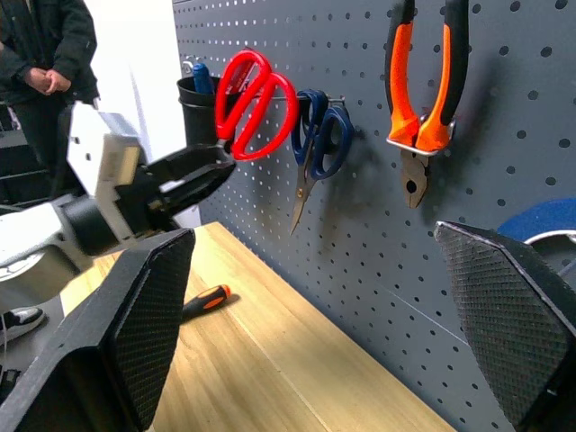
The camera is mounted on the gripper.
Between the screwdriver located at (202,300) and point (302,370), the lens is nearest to point (302,370).
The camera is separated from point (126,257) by 8 cm.
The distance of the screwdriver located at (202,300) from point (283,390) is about 17 cm.
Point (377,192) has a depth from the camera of 34 cm.
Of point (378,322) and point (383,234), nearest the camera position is point (383,234).
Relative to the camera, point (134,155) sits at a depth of 24 cm.
